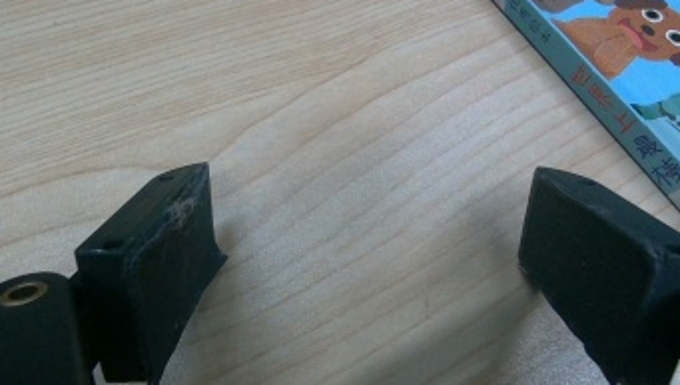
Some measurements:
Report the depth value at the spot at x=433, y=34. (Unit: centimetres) Looks like 13.8 centimetres.
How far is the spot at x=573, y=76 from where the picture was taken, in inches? 5.1 inches or so.
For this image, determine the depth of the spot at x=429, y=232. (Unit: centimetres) The camera is 10.9 centimetres from the spot at x=429, y=232.
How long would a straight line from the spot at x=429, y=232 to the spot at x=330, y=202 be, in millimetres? The distance is about 26 millimetres.
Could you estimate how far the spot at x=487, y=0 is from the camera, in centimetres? The spot at x=487, y=0 sits about 14.5 centimetres away.
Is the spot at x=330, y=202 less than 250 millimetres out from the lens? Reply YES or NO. YES.
